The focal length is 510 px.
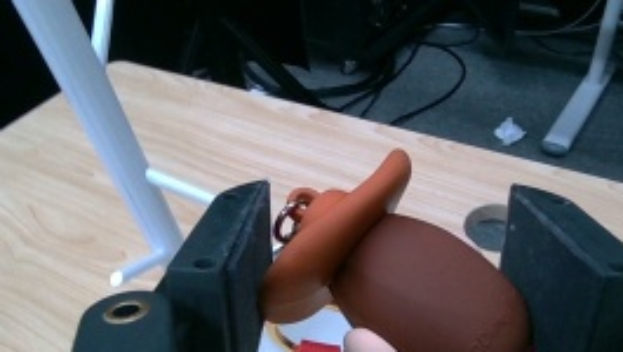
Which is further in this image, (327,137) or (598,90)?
(598,90)

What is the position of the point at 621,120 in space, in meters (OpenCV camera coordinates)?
(0.877, -0.157, 1.390)

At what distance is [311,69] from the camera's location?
1.760 metres

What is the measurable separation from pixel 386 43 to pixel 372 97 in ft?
0.673

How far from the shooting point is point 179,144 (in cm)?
52.8

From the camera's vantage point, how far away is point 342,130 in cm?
50.1

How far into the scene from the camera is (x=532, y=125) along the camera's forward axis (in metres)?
1.440

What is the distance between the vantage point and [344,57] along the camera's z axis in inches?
65.78

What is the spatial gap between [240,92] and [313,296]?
51.8cm

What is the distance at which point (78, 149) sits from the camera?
0.554 metres

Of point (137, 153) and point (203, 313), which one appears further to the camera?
point (137, 153)

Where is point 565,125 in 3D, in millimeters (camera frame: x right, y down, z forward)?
(695, -139, 1360)

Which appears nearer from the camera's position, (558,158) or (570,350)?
(570,350)

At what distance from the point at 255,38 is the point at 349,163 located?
120.8 centimetres

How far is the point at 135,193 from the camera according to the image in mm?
270

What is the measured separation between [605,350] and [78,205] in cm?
48.7

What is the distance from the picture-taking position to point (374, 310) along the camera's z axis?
7.6 centimetres

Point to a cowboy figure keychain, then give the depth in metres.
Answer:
(414, 287), 0.075 metres
